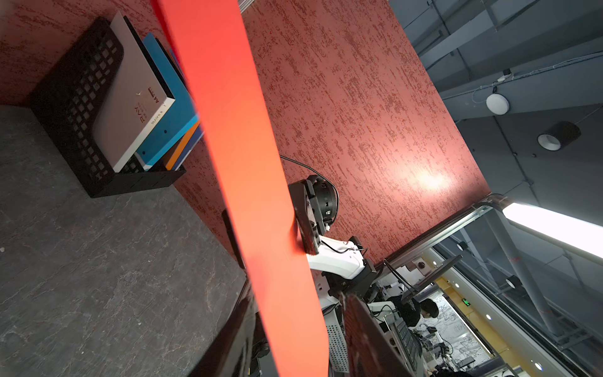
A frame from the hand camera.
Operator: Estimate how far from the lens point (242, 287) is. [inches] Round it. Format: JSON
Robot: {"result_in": 31}
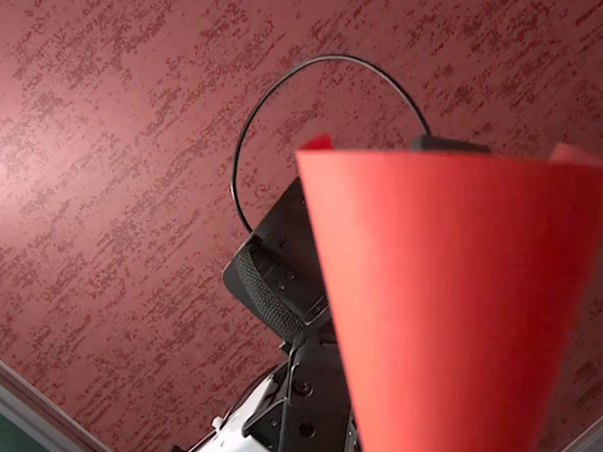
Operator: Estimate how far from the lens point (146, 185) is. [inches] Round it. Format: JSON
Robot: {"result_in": 29}
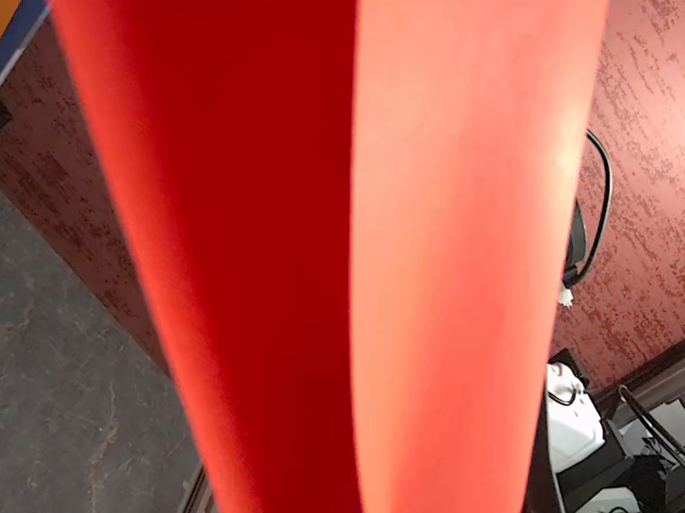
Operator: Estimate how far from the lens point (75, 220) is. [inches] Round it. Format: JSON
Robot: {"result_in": 32}
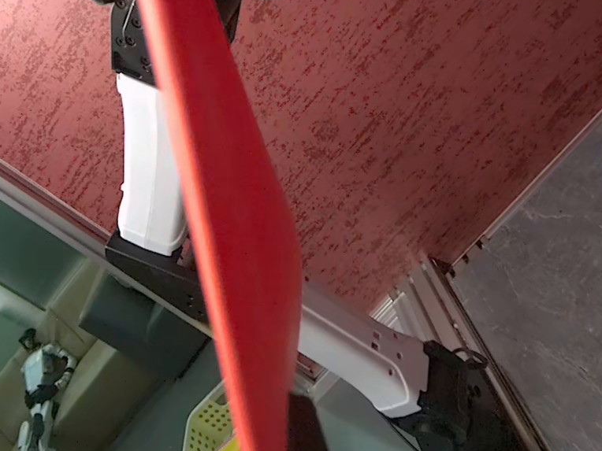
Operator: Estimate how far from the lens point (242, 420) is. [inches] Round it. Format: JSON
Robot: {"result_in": 3}
